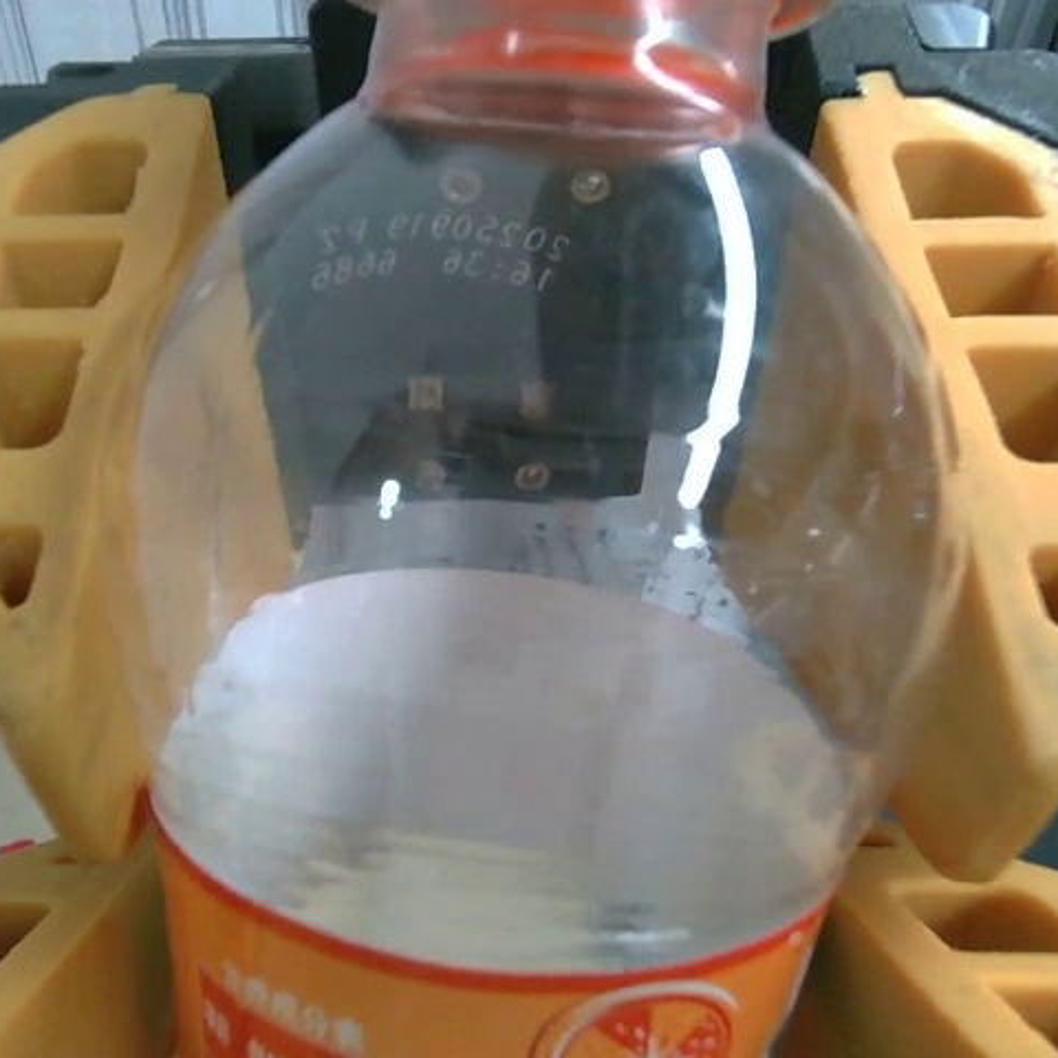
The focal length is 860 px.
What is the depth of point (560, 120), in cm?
6.0
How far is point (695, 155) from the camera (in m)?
0.06
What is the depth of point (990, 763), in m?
0.05
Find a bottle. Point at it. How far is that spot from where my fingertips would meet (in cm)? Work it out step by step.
Where the fingertips would meet: pixel (463, 836), depth ≈ 9.4 cm
Bottle: pixel (541, 538), depth ≈ 5.4 cm
Forward = object depth − fingertip depth = 5.4 − 9.4 = -4.0 cm
Right of the fingertips ≈ 0.5 cm
Down from the fingertips ≈ -3.3 cm
Straight-line distance = √(forward² + right² + down²) = √((-4.0)² + 0.5² + (-3.3)²) = 5.2 cm
